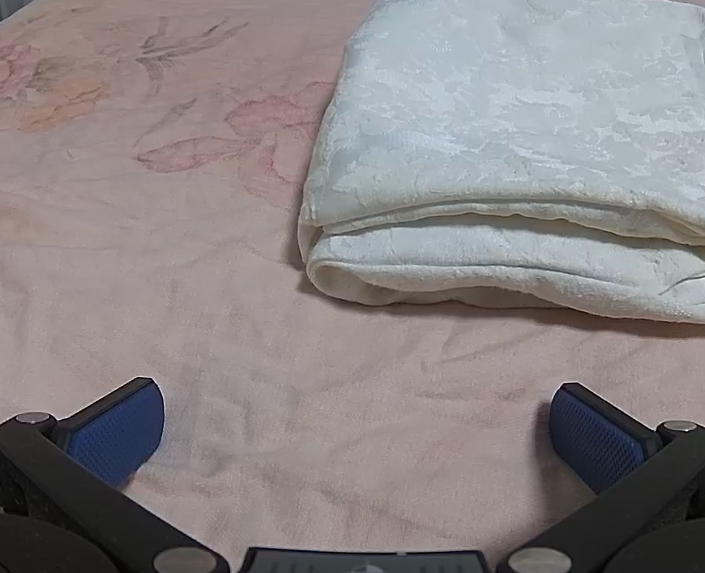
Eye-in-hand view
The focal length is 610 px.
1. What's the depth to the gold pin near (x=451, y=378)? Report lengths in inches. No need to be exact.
I don't see a gold pin.
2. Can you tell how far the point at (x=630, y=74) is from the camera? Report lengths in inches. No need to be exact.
approx. 12 inches
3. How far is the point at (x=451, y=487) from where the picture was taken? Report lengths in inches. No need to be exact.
approx. 7 inches
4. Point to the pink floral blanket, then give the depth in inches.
(x=8, y=221), 11 inches
